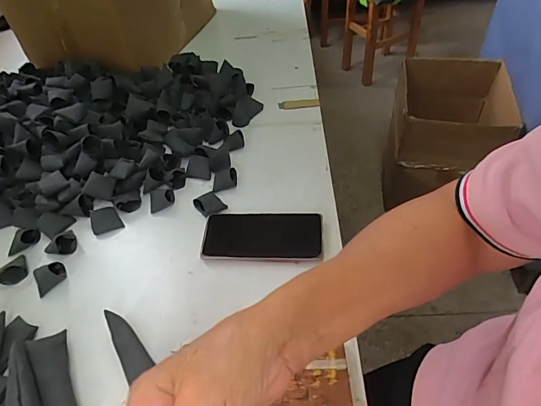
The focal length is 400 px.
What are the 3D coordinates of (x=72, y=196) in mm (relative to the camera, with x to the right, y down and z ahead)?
(-292, -9, 587)

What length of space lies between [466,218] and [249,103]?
52.3 centimetres

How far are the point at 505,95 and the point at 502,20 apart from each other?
0.239m

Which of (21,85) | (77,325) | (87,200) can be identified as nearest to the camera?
(77,325)

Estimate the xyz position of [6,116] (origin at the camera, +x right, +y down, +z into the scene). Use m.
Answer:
(-0.439, -0.144, 0.661)

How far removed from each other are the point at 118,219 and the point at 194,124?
8.31 inches

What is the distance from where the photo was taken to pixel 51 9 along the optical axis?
0.744 metres

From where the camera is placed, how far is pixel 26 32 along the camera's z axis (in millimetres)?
818

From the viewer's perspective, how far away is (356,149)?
1.855m

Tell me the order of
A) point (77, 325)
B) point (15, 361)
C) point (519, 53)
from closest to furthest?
point (15, 361) → point (77, 325) → point (519, 53)

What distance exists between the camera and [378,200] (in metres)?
1.645

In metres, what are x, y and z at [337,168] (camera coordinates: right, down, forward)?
(0.281, -0.145, 1.663)

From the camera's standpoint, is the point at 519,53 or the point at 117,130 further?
the point at 519,53

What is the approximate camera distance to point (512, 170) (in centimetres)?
27.1

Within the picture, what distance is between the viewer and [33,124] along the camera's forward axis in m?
0.662

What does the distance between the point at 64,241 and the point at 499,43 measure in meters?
1.434

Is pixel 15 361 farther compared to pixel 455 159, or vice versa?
pixel 455 159

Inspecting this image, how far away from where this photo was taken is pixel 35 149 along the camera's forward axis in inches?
24.74

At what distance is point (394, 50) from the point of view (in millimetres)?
2286

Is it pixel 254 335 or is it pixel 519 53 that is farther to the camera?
pixel 519 53

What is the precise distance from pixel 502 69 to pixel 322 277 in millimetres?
1409

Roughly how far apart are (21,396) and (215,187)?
352 mm

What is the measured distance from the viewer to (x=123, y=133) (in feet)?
2.205
